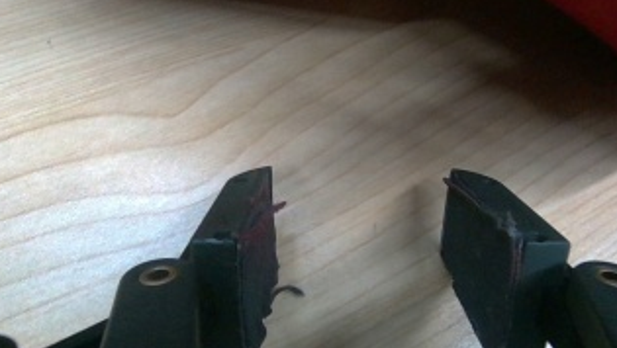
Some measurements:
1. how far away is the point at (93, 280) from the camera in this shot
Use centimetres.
Roughly 10.5 centimetres.
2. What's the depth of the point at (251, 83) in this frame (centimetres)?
It's 13.1 centimetres away.
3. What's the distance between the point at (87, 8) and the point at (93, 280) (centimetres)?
approx 9.2 centimetres
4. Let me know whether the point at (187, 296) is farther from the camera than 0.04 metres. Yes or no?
yes
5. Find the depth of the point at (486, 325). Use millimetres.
It's about 75 millimetres away.
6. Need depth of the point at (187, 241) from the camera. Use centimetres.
Around 10.9 centimetres.
